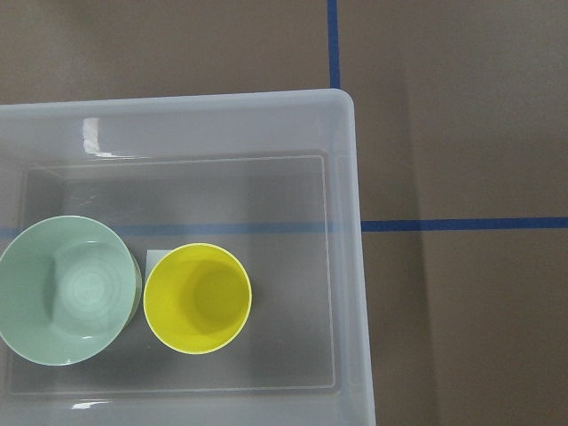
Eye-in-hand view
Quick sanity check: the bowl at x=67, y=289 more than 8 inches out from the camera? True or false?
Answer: true
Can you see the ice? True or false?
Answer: false
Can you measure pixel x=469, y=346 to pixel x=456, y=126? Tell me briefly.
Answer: 7.9 inches or so.
